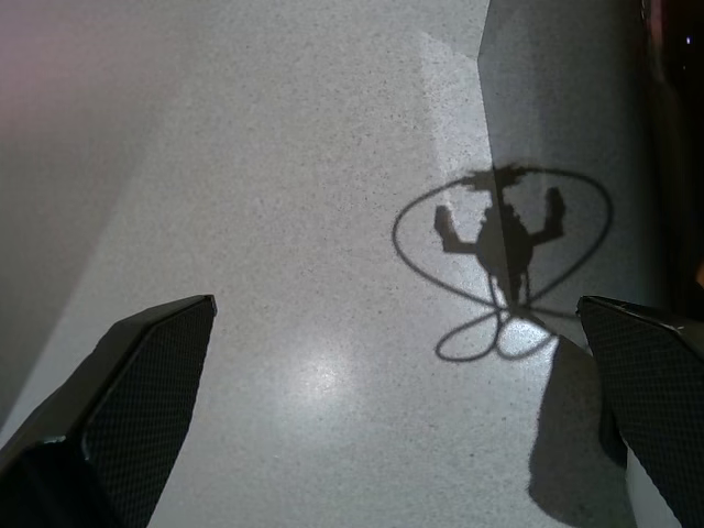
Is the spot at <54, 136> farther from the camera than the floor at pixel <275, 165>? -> yes
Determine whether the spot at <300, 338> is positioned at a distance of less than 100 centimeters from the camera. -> yes
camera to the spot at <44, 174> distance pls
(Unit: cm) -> 77.0
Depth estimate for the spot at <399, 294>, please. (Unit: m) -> 0.533
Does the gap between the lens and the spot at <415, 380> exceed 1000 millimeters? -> no
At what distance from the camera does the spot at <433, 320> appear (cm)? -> 51.9
